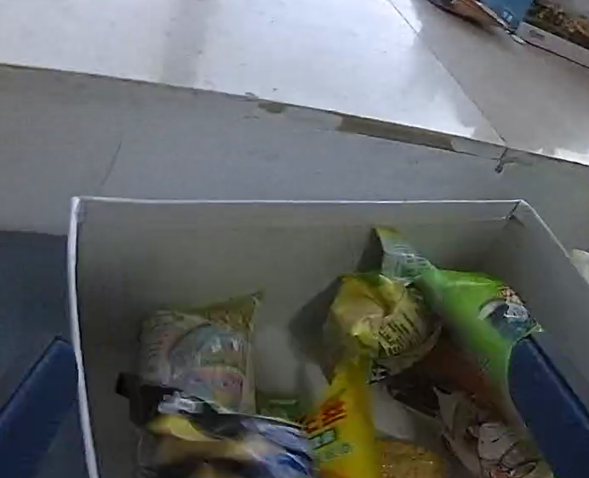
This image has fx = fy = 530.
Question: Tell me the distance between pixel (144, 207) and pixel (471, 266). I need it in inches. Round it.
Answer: about 9in

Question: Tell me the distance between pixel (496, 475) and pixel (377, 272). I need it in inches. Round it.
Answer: about 5in

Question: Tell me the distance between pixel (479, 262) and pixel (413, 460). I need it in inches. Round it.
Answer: about 6in

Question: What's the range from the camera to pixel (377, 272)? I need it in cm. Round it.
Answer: about 29cm

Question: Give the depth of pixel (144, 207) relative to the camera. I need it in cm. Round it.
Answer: about 23cm

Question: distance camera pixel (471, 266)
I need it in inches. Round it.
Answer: about 14in

